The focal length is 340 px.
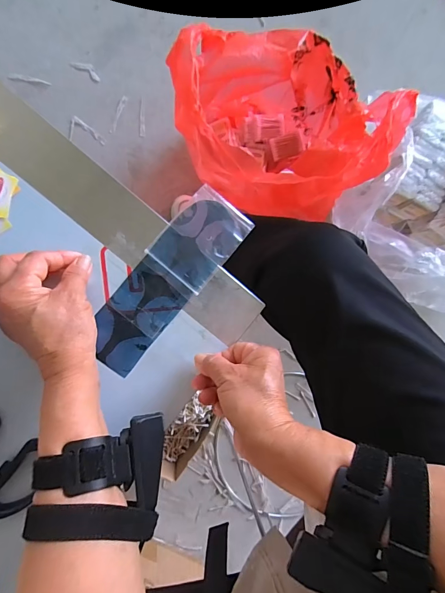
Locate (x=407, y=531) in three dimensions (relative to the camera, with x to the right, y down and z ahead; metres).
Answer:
(0.108, 0.137, 0.200)

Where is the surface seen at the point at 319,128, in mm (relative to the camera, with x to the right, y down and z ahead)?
(204, -353, 722)

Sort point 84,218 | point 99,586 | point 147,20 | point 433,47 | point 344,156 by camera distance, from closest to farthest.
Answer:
point 99,586
point 84,218
point 344,156
point 147,20
point 433,47

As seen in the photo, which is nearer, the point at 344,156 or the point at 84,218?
the point at 84,218

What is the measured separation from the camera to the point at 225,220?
0.349 meters

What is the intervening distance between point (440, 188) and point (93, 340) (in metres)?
0.739

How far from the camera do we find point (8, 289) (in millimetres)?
263

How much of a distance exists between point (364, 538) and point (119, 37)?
0.969 m

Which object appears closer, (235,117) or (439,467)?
(439,467)

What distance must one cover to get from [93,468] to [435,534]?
0.717 ft

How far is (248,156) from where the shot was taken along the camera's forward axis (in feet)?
1.724

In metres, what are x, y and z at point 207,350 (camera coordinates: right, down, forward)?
(-0.015, 0.055, 0.349)

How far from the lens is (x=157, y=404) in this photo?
34.5 cm

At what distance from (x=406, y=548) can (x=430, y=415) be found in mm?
132

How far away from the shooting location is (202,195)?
35.3 cm

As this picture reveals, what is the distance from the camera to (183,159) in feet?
2.601

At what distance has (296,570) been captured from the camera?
22.6cm

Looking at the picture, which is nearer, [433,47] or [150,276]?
[150,276]

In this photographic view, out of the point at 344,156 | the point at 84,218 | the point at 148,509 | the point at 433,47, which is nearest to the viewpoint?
the point at 148,509

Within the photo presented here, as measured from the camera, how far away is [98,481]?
0.250 meters

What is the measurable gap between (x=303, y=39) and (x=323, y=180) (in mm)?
236

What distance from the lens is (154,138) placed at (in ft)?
2.571

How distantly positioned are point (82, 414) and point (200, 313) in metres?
0.140
